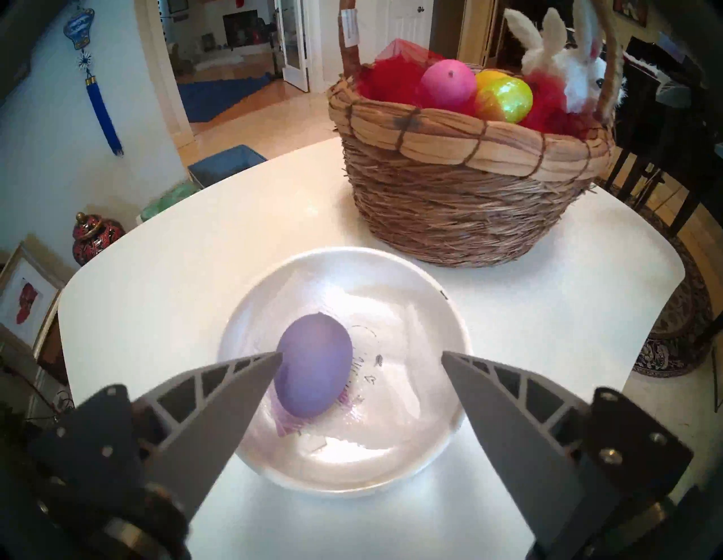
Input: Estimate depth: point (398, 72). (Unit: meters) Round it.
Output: 0.23
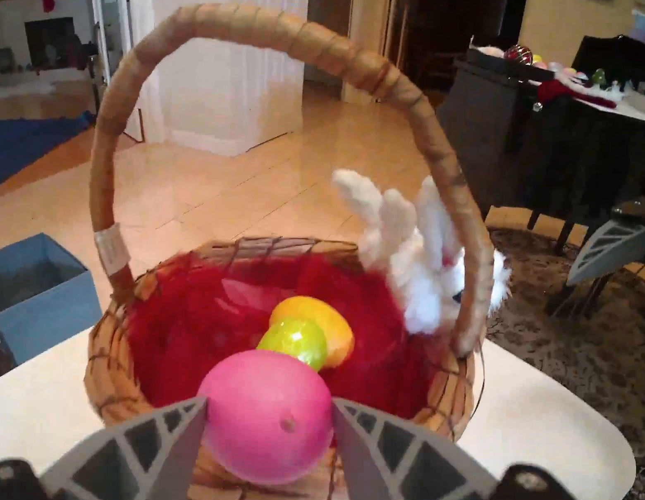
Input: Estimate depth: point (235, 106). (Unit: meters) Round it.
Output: 3.02
